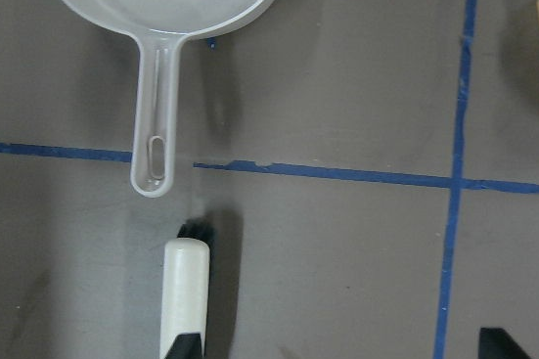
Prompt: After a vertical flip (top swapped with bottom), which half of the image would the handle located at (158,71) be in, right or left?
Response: left

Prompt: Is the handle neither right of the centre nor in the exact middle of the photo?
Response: yes

